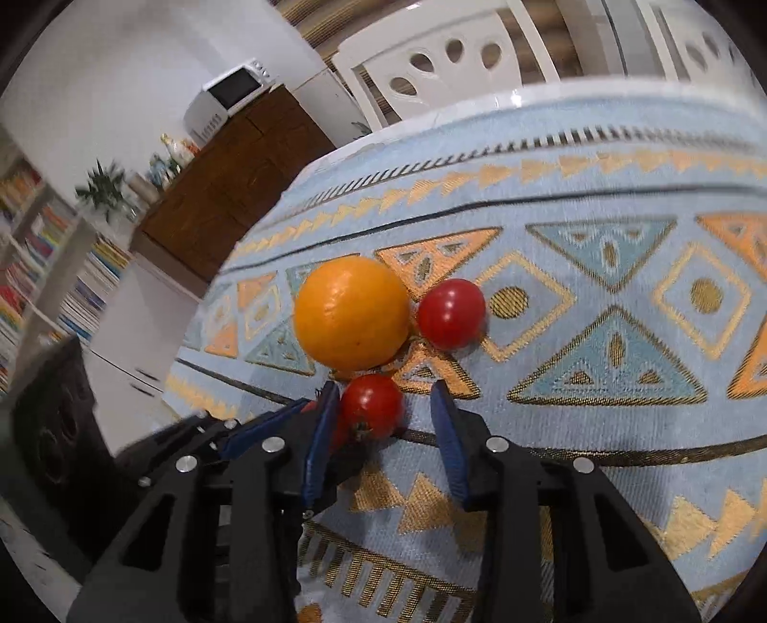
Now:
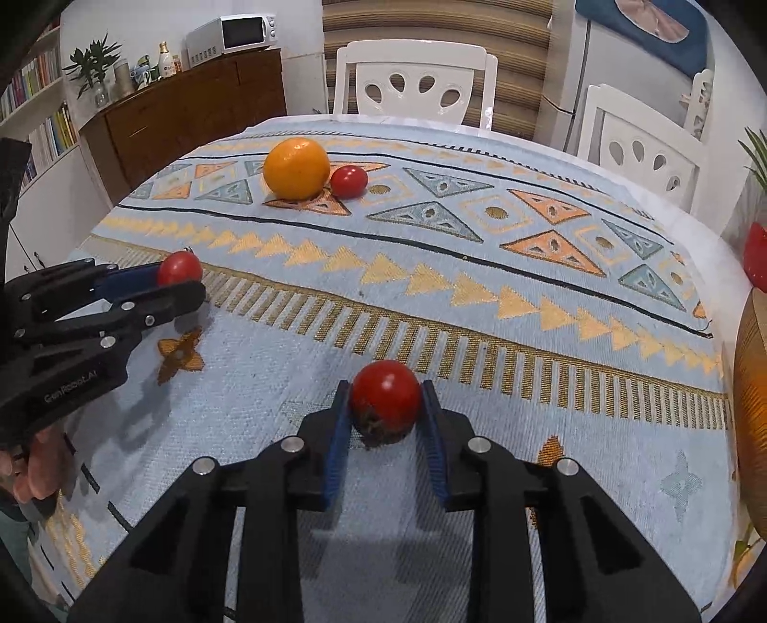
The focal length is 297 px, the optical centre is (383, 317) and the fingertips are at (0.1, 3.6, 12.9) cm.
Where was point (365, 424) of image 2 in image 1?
out of view
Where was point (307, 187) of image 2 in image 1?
[384, 347]
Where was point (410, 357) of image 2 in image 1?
out of view
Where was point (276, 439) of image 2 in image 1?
out of view
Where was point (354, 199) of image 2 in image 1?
[474, 345]
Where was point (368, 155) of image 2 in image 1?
[454, 211]
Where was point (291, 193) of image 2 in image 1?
[361, 361]
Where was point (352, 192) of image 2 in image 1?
[467, 335]
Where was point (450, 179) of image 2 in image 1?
[612, 230]
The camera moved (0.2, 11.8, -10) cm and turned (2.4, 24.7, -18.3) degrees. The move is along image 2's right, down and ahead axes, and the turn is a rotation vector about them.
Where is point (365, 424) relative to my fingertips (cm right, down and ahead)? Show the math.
Match in image 1: out of view, so can't triangulate
Depth by eye ≈ 11.0 cm
Right of the camera ≈ -0.7 cm
Down from the camera ≈ 4.2 cm
Offset = (right, down, depth) − fingertips = (-0.7, 4.2, 11.0) − (0.1, 3.6, 12.9) = (-0.8, 0.6, -1.9) cm
Between the fingers? yes
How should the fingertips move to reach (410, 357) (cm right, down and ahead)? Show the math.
Match in image 1: out of view, so can't triangulate
Depth by eye ≈ 14.1 cm
Right of the camera = (x − centre x) × depth ÷ focal length = (410 − 383) × 14.1 ÷ 297 = 1.3 cm
Down from the camera = (y − centre y) × depth ÷ focal length = (357 − 317) × 14.1 ÷ 297 = 1.9 cm
Offset = (right, down, depth) − fingertips = (1.3, 1.9, 14.1) − (0.1, 3.6, 12.9) = (1.2, -1.7, 1.2) cm
Between the fingers? no
